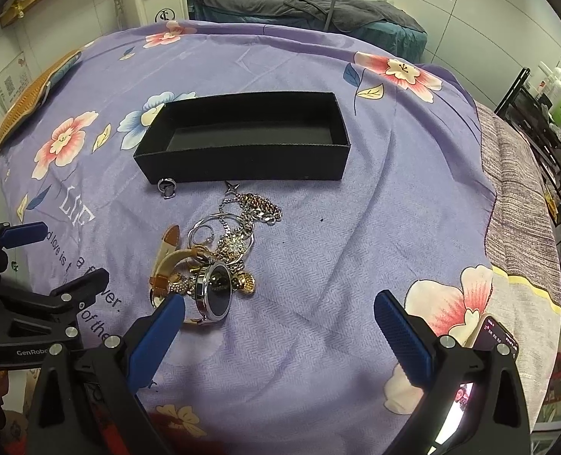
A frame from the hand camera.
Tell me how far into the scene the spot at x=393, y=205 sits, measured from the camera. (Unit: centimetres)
About 18.7 centimetres.

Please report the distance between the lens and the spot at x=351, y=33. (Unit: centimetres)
About 59.6 centimetres.

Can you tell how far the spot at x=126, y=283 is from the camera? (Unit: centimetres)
About 16.4 centimetres.

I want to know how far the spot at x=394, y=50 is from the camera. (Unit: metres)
About 0.629 metres.

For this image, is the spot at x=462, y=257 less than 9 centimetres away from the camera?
No.

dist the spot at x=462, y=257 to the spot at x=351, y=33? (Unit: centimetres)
About 84.8 centimetres.

